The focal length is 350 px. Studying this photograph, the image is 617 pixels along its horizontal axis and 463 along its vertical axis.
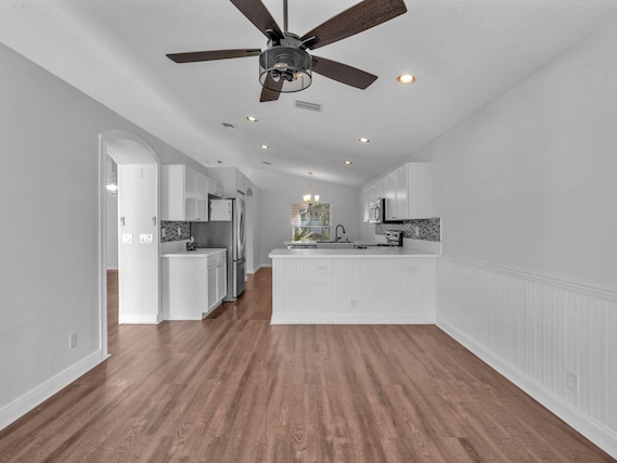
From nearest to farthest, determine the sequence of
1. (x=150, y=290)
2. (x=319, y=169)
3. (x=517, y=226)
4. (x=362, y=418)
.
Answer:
(x=362, y=418) → (x=517, y=226) → (x=150, y=290) → (x=319, y=169)

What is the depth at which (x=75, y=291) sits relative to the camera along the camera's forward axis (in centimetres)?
287

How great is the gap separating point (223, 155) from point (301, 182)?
400 cm

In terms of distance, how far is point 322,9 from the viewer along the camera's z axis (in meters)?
1.94

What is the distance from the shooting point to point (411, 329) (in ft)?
13.7

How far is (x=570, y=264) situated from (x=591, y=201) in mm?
413

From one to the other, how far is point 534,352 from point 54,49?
4.01 metres

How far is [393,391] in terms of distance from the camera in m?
2.59

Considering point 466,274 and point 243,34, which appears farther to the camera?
point 466,274

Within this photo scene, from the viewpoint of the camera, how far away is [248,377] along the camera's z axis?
9.21 ft

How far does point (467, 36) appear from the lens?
2075 millimetres

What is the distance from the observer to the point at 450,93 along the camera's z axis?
2972 mm

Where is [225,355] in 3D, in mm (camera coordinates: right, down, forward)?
(-808, 1192, 3311)

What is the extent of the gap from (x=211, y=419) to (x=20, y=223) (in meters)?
1.85

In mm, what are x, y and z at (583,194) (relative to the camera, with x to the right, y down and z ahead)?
(1654, -222, 2134)

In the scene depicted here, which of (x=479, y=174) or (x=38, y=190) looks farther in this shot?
(x=479, y=174)

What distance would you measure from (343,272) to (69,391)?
9.68 ft

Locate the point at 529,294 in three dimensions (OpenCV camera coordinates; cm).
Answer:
(163, 46, 260)

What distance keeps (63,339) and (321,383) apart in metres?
2.09

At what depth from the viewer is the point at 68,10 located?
6.59ft

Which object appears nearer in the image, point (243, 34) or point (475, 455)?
point (475, 455)

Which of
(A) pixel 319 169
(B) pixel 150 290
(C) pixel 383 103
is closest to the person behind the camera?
(C) pixel 383 103

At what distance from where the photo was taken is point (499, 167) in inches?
118
